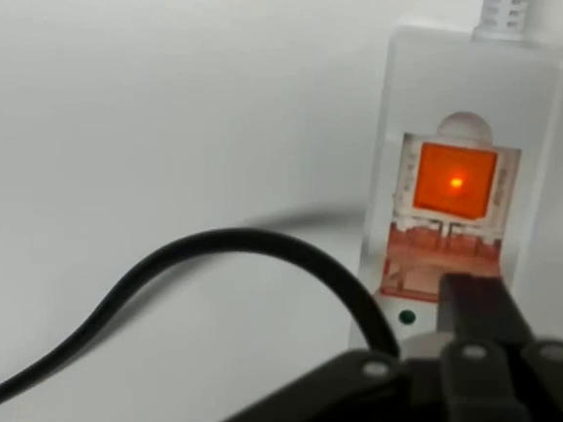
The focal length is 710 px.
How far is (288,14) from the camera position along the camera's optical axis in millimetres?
236

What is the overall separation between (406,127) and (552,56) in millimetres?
43

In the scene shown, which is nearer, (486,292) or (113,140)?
(486,292)

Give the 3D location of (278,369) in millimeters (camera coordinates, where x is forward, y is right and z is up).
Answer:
(278, -1, -62)

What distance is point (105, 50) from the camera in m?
0.254

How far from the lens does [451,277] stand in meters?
0.162

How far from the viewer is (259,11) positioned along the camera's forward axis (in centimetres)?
23.8

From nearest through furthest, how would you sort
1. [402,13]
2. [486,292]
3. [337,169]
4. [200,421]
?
[486,292], [402,13], [337,169], [200,421]

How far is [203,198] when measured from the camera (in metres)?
0.263

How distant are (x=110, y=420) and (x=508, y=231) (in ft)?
0.626

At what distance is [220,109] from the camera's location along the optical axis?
0.251m

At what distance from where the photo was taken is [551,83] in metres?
0.187

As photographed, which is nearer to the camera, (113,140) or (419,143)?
(419,143)

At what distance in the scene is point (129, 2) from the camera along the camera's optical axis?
0.811 feet

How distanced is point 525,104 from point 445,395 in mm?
108

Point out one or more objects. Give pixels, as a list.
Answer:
- curved black cable (188, 245)
- clear reddish cover (442, 251)

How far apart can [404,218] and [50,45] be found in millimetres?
139

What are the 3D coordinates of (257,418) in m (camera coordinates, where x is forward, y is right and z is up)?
(0.106, -0.003, -0.031)
